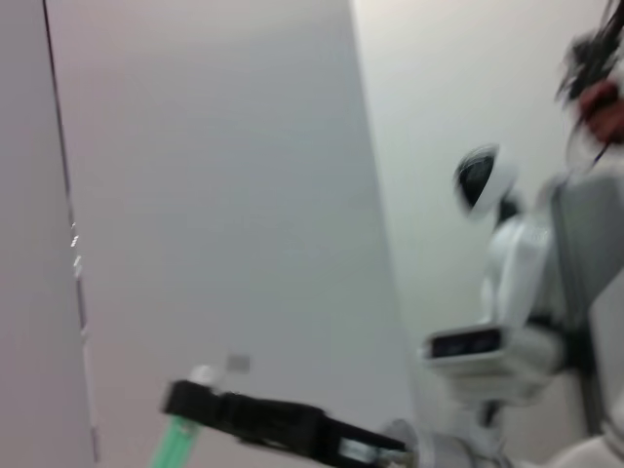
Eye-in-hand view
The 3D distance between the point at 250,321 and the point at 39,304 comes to 0.233 m.
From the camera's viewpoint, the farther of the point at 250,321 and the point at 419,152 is the point at 419,152.
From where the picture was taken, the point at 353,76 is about 0.684 m away.
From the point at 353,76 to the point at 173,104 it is 0.222 m.
